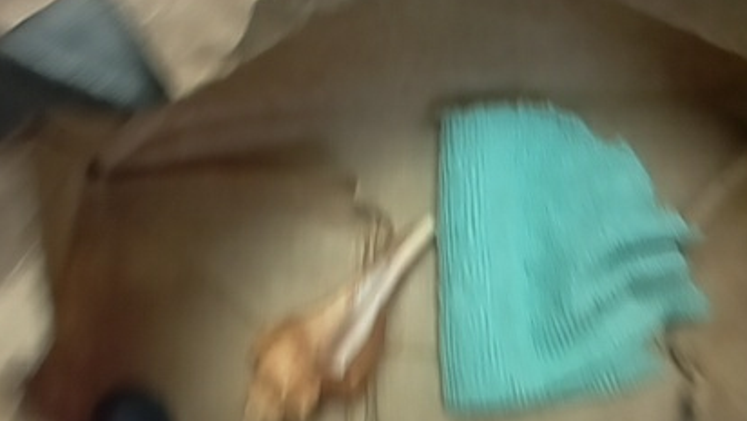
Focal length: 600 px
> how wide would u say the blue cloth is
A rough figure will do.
roughly 75 mm
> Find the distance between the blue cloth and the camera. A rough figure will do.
roughly 184 mm
